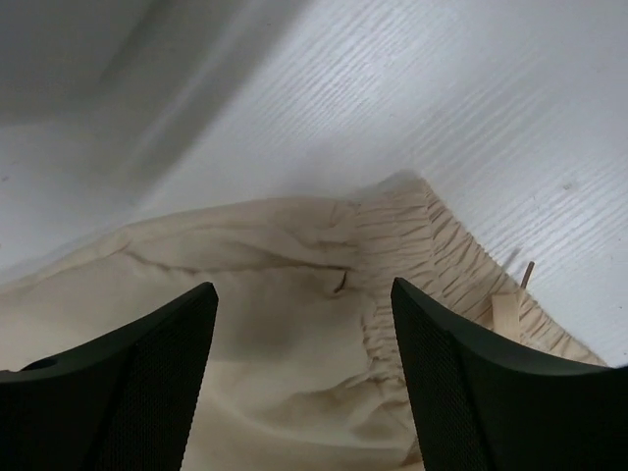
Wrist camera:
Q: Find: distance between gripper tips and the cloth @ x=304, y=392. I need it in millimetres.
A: roughly 84 millimetres
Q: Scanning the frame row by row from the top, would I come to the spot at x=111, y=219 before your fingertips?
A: yes
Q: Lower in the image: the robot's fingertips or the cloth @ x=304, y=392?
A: the cloth @ x=304, y=392
